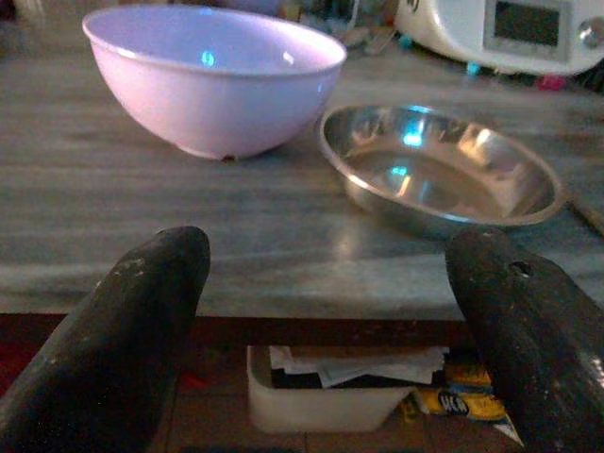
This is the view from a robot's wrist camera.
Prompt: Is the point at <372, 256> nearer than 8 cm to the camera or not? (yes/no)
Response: No

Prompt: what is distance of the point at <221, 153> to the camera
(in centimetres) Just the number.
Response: 21.3

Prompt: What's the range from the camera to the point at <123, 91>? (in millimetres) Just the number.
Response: 183

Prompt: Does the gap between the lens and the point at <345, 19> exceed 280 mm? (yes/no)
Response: Yes

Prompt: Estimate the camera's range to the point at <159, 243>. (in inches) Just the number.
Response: 3.3

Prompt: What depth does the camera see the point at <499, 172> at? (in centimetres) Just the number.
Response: 24.5

